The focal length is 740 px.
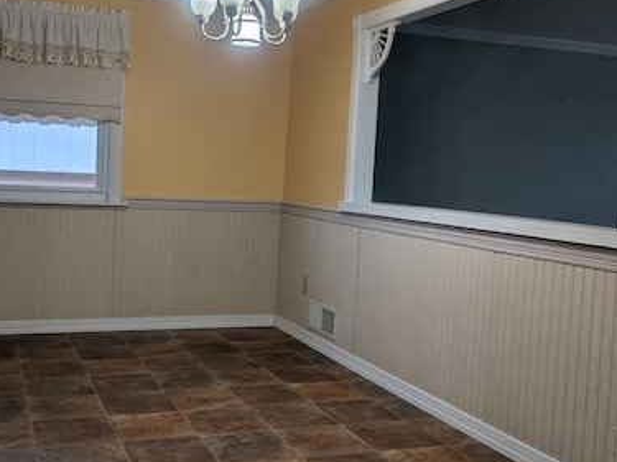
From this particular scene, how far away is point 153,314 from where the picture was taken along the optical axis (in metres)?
5.23

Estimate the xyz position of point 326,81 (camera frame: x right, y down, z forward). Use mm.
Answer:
(116, -988, 4903)

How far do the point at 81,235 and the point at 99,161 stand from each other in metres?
0.53

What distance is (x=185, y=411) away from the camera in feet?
11.6

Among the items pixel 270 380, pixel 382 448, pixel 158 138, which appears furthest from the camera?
pixel 158 138

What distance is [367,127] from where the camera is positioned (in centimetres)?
449

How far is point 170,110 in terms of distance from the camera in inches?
202

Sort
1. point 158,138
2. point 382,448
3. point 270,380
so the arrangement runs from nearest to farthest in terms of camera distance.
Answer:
point 382,448 < point 270,380 < point 158,138

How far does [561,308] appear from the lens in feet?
9.93

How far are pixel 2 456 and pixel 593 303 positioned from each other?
236 cm

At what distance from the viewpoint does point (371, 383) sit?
4231 millimetres

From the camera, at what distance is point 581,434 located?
116 inches

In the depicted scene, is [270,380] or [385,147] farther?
[385,147]

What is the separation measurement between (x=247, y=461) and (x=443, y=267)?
1.38m

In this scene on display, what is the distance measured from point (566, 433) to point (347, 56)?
2.58 metres

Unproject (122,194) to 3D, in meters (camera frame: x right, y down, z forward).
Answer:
(-1.29, -0.25, 5.05)

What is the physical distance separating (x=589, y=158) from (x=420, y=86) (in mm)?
1599

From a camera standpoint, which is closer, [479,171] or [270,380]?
[270,380]

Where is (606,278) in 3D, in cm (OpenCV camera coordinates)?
(108, 17, 282)

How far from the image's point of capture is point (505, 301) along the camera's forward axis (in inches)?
131

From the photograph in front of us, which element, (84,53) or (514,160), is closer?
(84,53)

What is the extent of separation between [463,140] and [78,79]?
2866 mm

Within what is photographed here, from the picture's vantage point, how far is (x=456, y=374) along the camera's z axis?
364 cm
